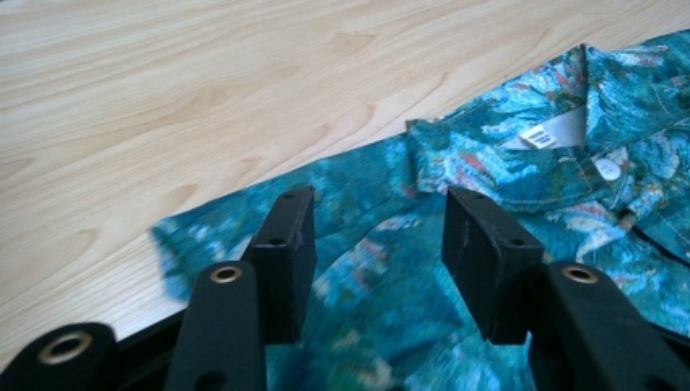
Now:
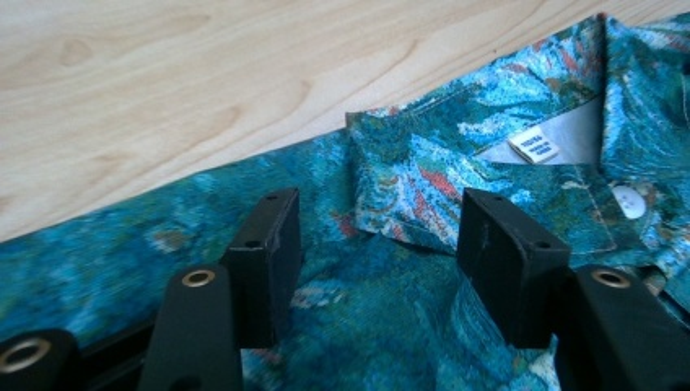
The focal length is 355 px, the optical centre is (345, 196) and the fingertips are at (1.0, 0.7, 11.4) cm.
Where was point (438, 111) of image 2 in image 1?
[467, 119]
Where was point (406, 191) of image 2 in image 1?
[450, 166]
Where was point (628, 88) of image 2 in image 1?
[604, 93]
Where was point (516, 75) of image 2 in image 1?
[521, 91]
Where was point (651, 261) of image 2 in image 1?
[625, 206]
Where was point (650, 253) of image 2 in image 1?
[625, 203]
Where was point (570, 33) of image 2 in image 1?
[561, 59]
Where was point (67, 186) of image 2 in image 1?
[228, 177]
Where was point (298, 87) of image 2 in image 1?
[366, 109]
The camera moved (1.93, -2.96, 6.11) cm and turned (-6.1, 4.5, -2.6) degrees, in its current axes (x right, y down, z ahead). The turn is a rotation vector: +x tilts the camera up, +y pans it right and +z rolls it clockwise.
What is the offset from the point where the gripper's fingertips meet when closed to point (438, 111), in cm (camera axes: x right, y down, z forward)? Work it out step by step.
Match in image 1: (467, 119)
Lens distortion: small
Without the rotation = (467, 119) rotated by (6.1, -4.5, 2.6) degrees = (444, 86)
Disparity in y = 86 − 111 = -25 px
Pixels from centre = 86 − 196 = -110 px
Depth = (focal length × move down − pixels from centre × move ahead) / disparity = (355 × (-2.96) − (-110) × 6.11) / (-25) = (-1050.8 − (-672.1)) / (-25) = -378.7 / (-25) = 15.1 cm
Right of the camera = (x − centre x) × depth / focal length = (438 − 345) × 15.1 / 355 = 4.0 cm
Down from the camera = (y − centre y) × depth / focal length = (111 − 196) × 15.1 / 355 = -3.6 cm
From the fingertips = (right, down, depth) − fingertips = (4.0, -3.6, 15.1) − (1.0, 0.7, 11.4) = (3.0, -4.3, 3.7) cm
If I closed now, would that point be between the fingertips? no
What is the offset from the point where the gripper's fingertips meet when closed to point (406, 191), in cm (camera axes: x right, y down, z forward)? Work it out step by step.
Match in image 1: (450, 166)
Lens distortion: small
Without the rotation = (450, 166) rotated by (6.1, -4.5, 2.6) degrees = (424, 133)
Disparity in y = 133 − 191 = -58 px
Pixels from centre = 133 − 196 = -63 px
Depth = (focal length × move down − pixels from centre × move ahead) / disparity = (355 × (-2.96) − (-63) × 6.11) / (-58) = (-1050.8 − (-384.93)) / (-58) = -665.87 / (-58) = 11.5 cm
Right of the camera = (x − centre x) × depth / focal length = (406 − 345) × 11.5 / 355 = 2.0 cm
Down from the camera = (y − centre y) × depth / focal length = (191 − 196) × 11.5 / 355 = -0.2 cm
From the fingertips = (right, down, depth) − fingertips = (2.0, -0.2, 11.5) − (1.0, 0.7, 11.4) = (1.0, -0.9, 0.1) cm
If I closed now, would that point be between the fingertips? yes
